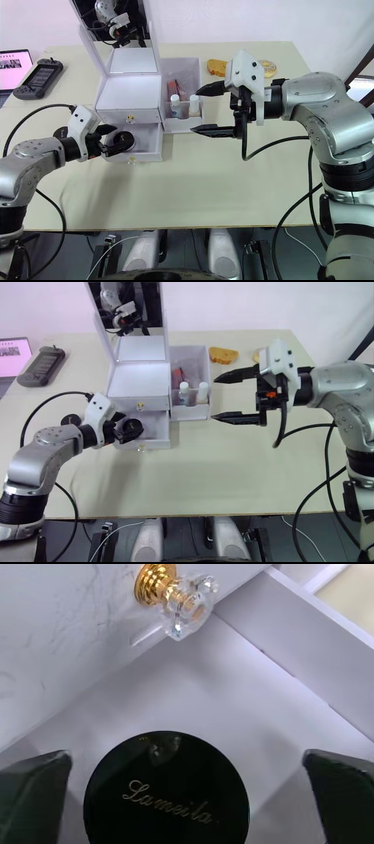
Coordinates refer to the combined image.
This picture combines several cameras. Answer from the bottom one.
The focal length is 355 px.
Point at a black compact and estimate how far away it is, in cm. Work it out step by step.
Pixel: (166, 814)
Edge pixels: (83, 812), (248, 812)
Size in pixels = 248 − 83 = 165 px
True size ≈ 5.0 cm
Depth = focal length × true size / size in pixels = 355 × 5.0 / 165 = 10.8 cm
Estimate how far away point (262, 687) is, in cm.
17.1
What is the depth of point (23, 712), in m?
0.092
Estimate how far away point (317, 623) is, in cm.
14.3
